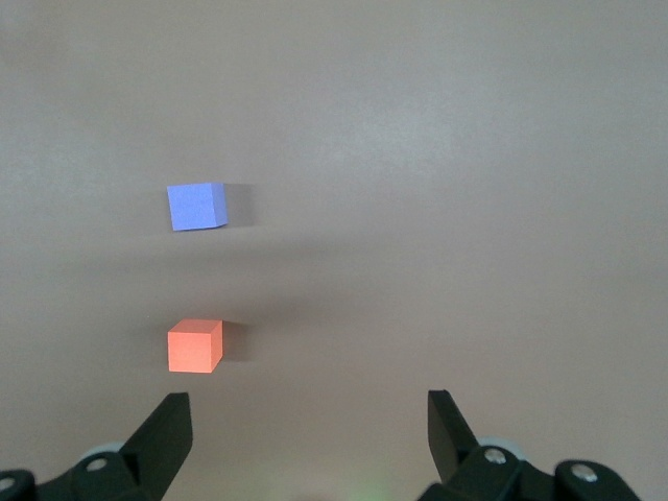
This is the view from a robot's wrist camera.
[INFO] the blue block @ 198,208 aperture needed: 7.1 centimetres
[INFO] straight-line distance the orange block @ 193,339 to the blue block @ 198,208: 18.7 centimetres
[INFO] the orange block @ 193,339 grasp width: 7.7 centimetres
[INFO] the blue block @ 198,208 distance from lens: 53.6 centimetres
